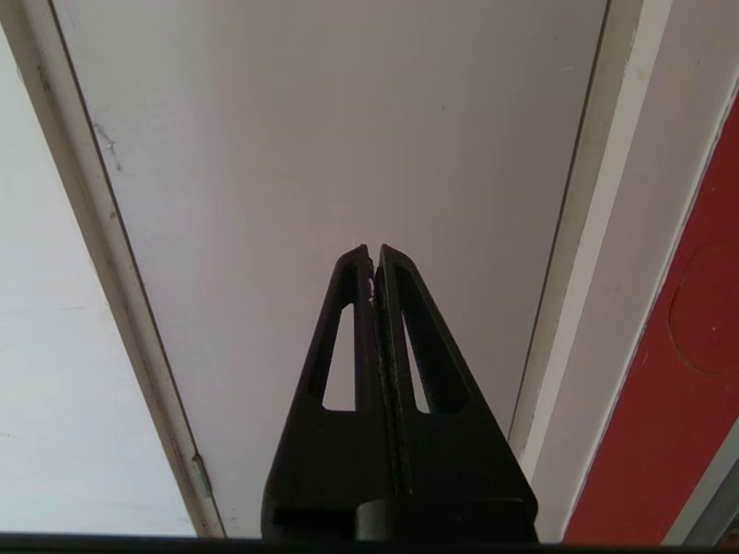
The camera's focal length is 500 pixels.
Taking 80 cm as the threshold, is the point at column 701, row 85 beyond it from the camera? No.
